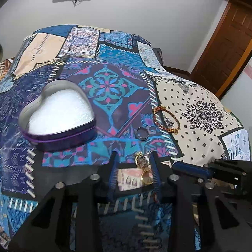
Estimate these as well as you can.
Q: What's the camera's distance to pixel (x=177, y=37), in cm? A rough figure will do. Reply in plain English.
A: From where the picture was taken, pixel (x=177, y=37) is about 124 centimetres away.
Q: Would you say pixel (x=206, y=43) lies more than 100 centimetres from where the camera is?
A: Yes
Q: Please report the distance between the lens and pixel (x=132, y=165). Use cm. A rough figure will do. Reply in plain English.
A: Looking through the camera, pixel (x=132, y=165) is about 14 centimetres away.
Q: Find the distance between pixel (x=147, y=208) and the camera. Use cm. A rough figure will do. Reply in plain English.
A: The distance from the camera to pixel (x=147, y=208) is 11 centimetres.
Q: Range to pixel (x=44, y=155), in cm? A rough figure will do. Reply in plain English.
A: Pixel (x=44, y=155) sits 11 centimetres from the camera.
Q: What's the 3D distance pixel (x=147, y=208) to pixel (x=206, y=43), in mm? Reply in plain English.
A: The 3D distance between pixel (x=147, y=208) and pixel (x=206, y=43) comes to 2281 millimetres.
